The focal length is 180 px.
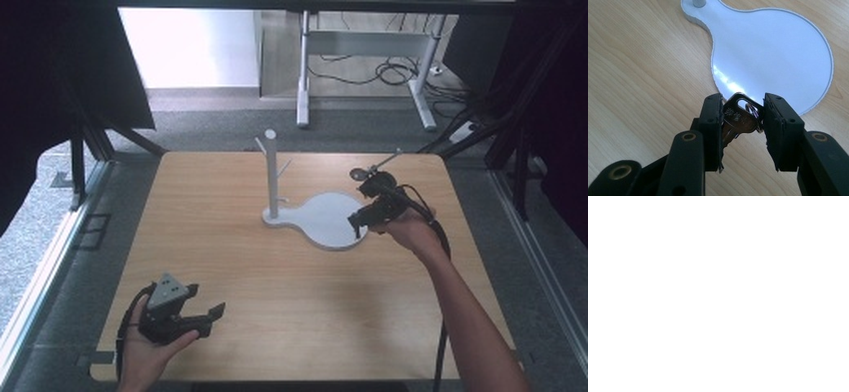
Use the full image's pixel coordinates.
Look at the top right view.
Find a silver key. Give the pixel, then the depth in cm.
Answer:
(739, 117), 9.9 cm

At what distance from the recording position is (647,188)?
61 millimetres

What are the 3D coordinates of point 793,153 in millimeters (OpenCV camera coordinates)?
(33, 24, 75)

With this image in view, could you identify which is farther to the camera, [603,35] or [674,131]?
[603,35]

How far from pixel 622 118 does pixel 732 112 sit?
0.218 metres

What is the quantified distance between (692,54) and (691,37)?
0.028m

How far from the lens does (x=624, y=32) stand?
292mm

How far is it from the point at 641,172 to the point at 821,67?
252 mm

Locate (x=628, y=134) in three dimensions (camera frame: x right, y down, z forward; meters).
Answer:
(-0.126, 0.052, 0.256)

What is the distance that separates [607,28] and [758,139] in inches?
11.62

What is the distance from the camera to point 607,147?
0.836ft

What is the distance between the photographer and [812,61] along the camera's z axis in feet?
0.786

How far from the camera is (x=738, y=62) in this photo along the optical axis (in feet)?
0.816

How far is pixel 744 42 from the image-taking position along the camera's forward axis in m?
0.255

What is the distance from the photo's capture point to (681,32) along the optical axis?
0.282 metres

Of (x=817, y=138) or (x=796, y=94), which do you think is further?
(x=796, y=94)

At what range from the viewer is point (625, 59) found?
0.923 feet

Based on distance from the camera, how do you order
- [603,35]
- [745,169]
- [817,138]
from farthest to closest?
[603,35]
[745,169]
[817,138]
